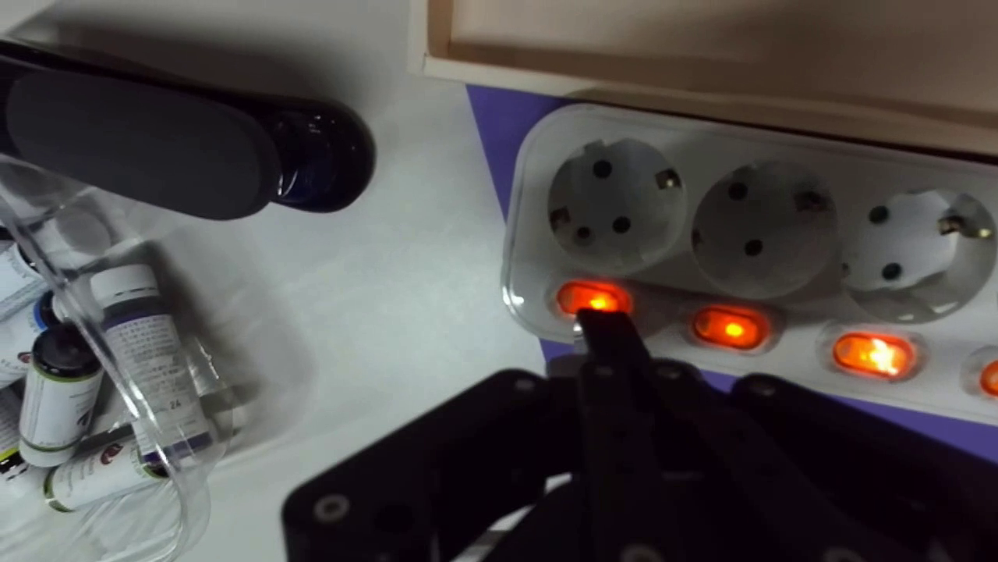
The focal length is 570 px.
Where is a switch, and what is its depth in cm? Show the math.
Position in the image: (732, 328)
Opposite edges: (691, 321), (770, 332)
Span in pixels = √((770 − 691)² + (332 − 321)²) = 80 px
Physical span ≈ 2.3 cm
Distance from the camera = focal length × physical span / span in pixels = 570 × 2.3 / 80 = 16.4 cm
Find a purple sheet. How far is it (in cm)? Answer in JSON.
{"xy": [499, 126], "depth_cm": 20.3}
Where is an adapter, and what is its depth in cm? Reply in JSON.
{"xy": [780, 227], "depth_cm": 17.9}
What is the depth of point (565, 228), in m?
0.181
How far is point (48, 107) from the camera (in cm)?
16.3
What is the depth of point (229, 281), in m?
0.237
